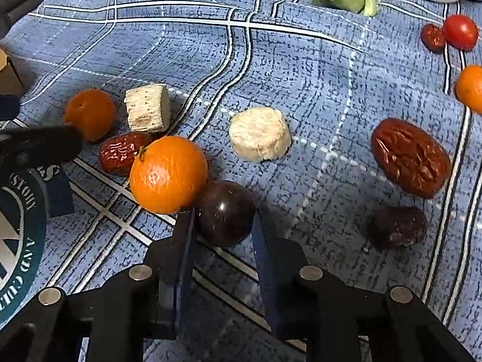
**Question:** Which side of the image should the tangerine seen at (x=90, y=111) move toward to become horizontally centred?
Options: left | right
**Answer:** right

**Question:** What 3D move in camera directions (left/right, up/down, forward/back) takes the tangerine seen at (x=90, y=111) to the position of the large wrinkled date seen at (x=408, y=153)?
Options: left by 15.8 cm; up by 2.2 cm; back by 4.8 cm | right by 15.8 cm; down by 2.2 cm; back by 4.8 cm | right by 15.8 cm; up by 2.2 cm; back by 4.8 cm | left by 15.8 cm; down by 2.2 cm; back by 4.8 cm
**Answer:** right by 15.8 cm; down by 2.2 cm; back by 4.8 cm

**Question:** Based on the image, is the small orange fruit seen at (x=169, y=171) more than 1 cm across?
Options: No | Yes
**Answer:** Yes

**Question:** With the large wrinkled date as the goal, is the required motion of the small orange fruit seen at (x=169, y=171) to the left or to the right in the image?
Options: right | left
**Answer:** right

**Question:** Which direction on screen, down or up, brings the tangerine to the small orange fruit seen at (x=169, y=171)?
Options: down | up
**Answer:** down

